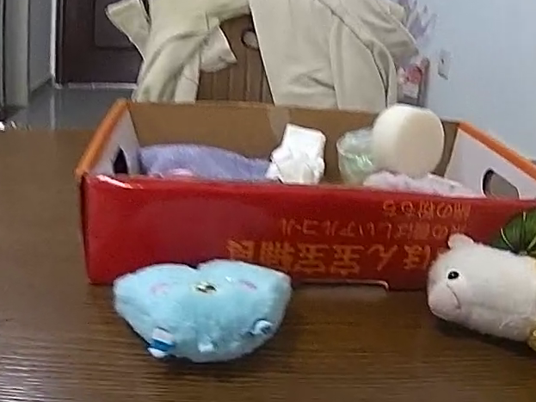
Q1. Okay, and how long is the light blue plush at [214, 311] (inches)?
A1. 3.3 in

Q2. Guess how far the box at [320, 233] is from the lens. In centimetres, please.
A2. 38.5 cm

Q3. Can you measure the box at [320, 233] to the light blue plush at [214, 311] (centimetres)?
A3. 10.3 cm

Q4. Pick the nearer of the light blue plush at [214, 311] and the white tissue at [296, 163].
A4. The light blue plush

